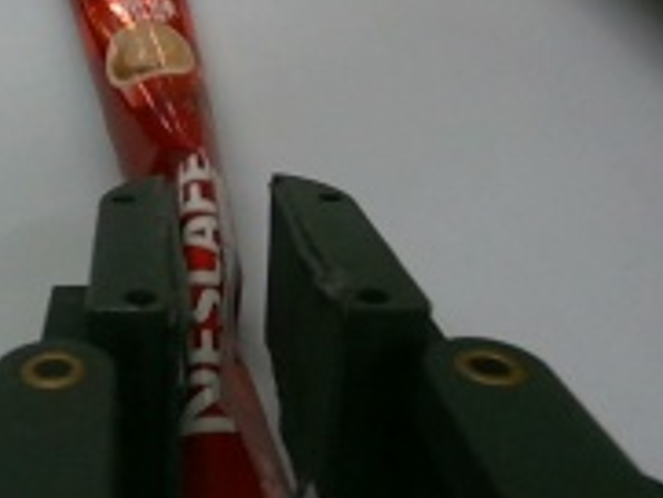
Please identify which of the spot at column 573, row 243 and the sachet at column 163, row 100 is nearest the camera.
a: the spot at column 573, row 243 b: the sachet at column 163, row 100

b: the sachet at column 163, row 100

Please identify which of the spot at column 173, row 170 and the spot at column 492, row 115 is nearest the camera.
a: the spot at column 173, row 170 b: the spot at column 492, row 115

a: the spot at column 173, row 170

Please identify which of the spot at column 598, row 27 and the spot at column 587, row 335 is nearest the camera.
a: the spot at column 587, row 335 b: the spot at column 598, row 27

a: the spot at column 587, row 335

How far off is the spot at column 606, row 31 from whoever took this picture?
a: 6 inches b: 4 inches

a: 6 inches

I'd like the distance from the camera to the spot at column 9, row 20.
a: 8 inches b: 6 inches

b: 6 inches

